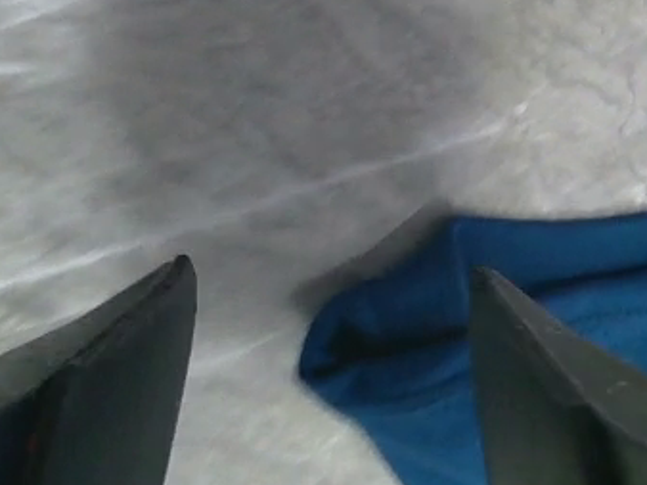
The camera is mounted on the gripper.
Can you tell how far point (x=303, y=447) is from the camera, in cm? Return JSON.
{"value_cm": 20.2}

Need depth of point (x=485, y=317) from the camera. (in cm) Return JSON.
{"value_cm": 13.7}

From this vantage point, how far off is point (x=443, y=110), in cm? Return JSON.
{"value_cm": 14.9}

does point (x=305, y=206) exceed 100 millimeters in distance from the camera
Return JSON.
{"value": true}

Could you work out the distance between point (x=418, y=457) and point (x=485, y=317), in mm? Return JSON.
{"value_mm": 75}

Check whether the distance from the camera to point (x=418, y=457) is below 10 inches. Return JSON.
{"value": true}

